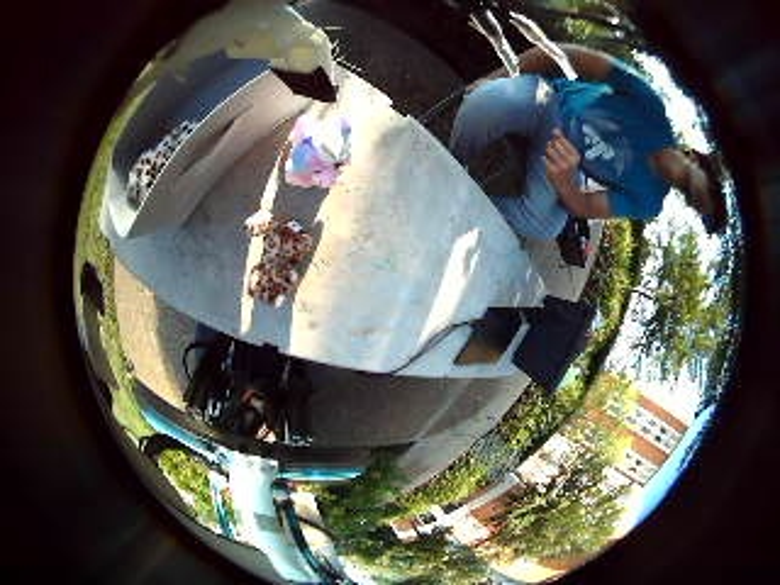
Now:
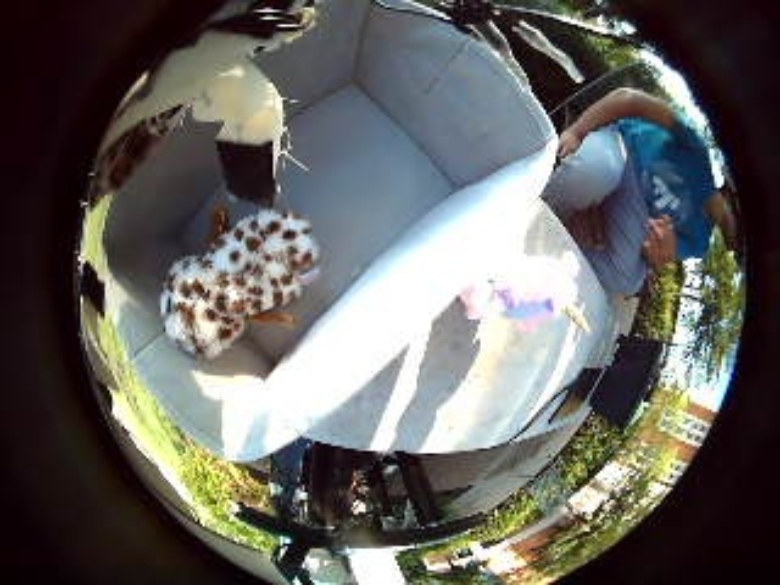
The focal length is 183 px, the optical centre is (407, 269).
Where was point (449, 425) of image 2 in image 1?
[309, 321]
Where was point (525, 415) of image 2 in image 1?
[410, 338]
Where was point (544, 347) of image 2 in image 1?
[413, 257]
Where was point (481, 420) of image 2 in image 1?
[348, 326]
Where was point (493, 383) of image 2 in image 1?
[348, 278]
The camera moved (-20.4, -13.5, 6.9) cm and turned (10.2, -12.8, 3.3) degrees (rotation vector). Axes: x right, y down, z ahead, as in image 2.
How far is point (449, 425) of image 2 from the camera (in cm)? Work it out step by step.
In image 1: (309, 321)
Lens distortion: too large to triangulate
Estimated depth: about 29.5 cm
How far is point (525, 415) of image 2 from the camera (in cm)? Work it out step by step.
In image 1: (410, 338)
Lens distortion: too large to triangulate
Estimated depth: about 37.0 cm
